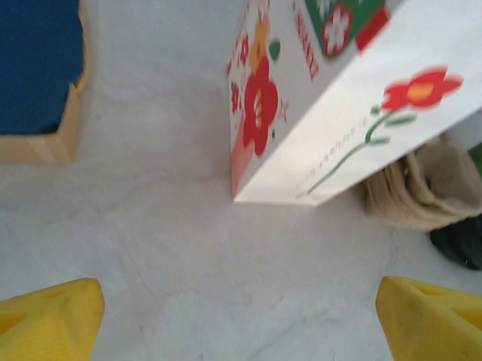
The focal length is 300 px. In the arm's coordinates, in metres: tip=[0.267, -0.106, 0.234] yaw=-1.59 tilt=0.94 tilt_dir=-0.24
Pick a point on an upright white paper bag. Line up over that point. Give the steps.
Upright white paper bag: pixel (339, 128)
Spot straight below the gripper: (171, 315)
Gap right in the picture ~ 0.087 m
Gap up in the picture ~ 0.114 m
Picture right, in the arm's axes = (cos(yaw), sin(yaw)) = (cos(-1.59), sin(-1.59)) = (-0.019, -1.000)
Picture up, in the arm's axes = (-sin(yaw), cos(yaw)) = (1.000, -0.019)
Move = gap right * picture right + gap up * picture up = 0.087 * (-0.019, -1.000) + 0.114 * (1.000, -0.019) = (0.112, -0.089) m
New position = tip + move = (0.267, -0.106) + (0.112, -0.089) = (0.379, -0.195) m
Length of the move = sqrt(0.112**2 + (-0.089)**2) = 0.143 m
Lined up before the move (within 0.02 m)? 0.143 >= 0.02, so no
